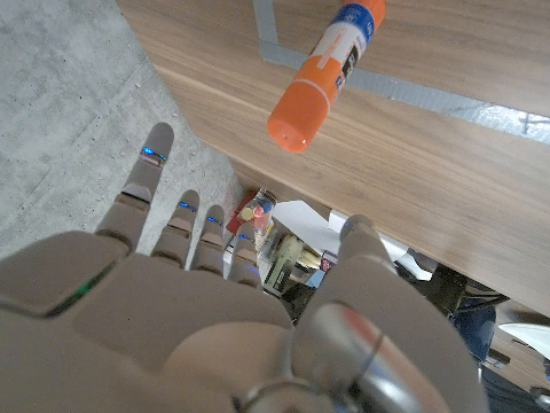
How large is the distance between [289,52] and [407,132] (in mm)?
123

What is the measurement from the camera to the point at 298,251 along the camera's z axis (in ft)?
3.169

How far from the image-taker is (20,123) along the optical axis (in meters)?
0.271

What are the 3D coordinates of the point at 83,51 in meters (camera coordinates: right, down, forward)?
(-0.236, -0.176, 0.298)

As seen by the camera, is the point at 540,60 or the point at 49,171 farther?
the point at 49,171

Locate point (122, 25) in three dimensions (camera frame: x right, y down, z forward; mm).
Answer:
(-203, -220, 326)

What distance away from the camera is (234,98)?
33.5 centimetres

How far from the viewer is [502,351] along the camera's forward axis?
28.63 inches

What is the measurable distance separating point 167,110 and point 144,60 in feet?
0.282

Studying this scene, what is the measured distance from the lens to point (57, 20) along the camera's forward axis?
267 millimetres

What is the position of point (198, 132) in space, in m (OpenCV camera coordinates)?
(-0.153, -0.135, 0.495)

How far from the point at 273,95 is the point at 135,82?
0.763 ft

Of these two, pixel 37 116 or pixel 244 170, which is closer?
pixel 37 116

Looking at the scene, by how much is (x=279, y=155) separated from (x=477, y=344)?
50.5cm

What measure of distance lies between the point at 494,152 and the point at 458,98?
53 millimetres

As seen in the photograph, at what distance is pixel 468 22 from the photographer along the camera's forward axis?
0.152m

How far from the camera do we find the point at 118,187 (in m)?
0.419

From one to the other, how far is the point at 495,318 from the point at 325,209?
0.384 metres

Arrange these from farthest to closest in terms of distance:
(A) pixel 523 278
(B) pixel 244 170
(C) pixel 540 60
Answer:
(B) pixel 244 170 → (A) pixel 523 278 → (C) pixel 540 60

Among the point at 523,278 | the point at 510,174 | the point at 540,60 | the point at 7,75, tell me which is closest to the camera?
the point at 540,60

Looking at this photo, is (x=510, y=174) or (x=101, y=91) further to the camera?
(x=101, y=91)

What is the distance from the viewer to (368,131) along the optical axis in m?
0.257

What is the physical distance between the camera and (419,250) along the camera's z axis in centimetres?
39.3
